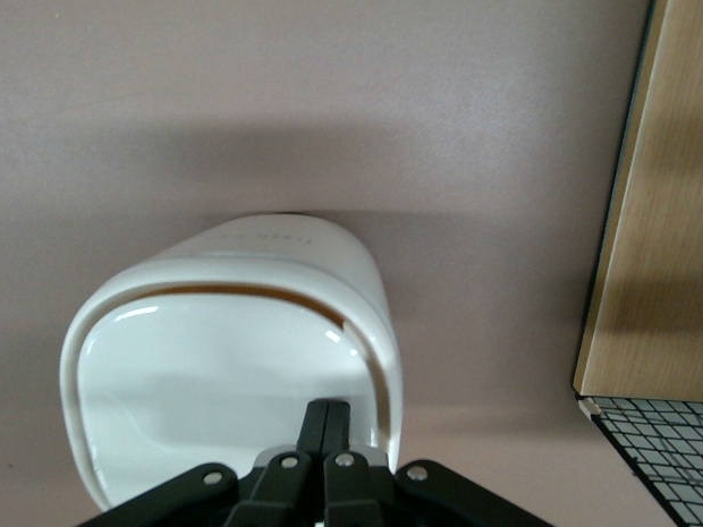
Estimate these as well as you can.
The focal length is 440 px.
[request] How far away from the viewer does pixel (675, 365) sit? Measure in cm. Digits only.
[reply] 28
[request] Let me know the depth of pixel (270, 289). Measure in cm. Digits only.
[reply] 15
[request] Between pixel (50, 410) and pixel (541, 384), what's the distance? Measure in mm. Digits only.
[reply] 362
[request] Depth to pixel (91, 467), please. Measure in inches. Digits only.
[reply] 7
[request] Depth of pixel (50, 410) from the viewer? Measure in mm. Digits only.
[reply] 329
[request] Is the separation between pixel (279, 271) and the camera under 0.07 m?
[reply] no
